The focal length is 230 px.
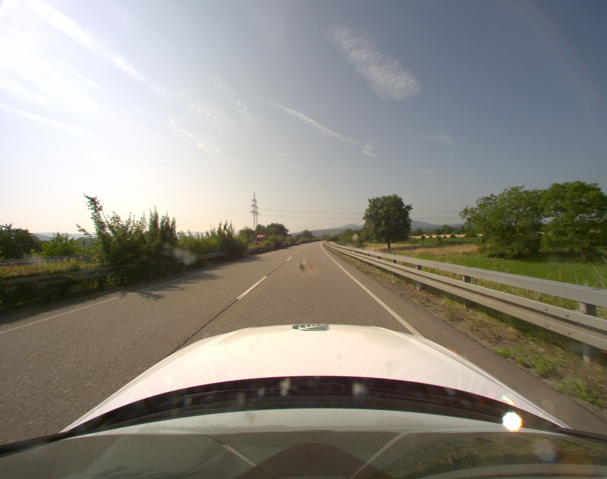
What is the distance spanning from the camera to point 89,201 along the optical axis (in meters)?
8.18

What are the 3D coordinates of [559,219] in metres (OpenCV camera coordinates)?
(34.43, -2.56, 31.01)

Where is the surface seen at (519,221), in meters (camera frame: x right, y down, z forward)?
(32.27, -2.54, 34.69)

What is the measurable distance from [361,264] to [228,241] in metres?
11.1

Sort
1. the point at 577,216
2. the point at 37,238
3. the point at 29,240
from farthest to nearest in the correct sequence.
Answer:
the point at 37,238, the point at 29,240, the point at 577,216

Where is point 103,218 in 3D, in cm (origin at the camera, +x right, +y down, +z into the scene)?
(-791, -74, 882)

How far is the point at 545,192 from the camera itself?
1344 inches

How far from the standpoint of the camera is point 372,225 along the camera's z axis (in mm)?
65522

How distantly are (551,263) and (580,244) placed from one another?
12.9 ft

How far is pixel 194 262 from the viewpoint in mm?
14014

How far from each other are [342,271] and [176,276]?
812 centimetres

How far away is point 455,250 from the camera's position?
1927 inches

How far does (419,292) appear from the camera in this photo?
6544 millimetres

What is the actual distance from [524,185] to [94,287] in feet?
175

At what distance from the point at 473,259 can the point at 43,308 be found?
5051 cm

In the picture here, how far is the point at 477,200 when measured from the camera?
43.5 metres

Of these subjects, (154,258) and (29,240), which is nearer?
(154,258)

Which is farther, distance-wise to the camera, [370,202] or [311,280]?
[370,202]

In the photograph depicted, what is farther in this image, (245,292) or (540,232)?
(540,232)

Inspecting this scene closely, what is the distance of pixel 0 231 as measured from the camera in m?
43.5

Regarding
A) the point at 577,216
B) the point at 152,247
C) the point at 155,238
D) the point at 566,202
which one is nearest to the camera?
the point at 152,247

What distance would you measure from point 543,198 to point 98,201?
4822 centimetres

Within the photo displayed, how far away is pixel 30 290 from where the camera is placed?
570 centimetres
